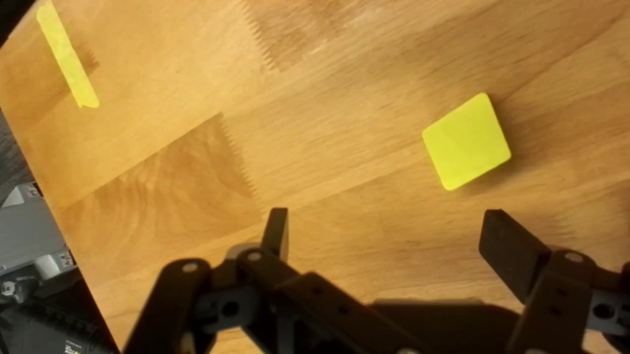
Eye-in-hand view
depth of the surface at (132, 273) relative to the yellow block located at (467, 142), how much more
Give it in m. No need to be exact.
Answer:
~0.17 m
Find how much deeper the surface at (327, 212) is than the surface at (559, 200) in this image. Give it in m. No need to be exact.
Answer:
~0.05 m
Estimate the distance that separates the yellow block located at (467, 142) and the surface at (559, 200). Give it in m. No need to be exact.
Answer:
~0.06 m
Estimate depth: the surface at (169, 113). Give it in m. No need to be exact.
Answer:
~0.25 m
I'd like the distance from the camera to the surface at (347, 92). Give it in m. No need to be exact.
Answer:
~0.20 m
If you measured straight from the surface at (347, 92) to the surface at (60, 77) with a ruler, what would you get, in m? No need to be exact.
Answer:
~0.25 m
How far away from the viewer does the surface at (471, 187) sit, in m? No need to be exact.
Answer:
~0.18 m
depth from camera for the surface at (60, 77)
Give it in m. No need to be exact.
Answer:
~0.30 m
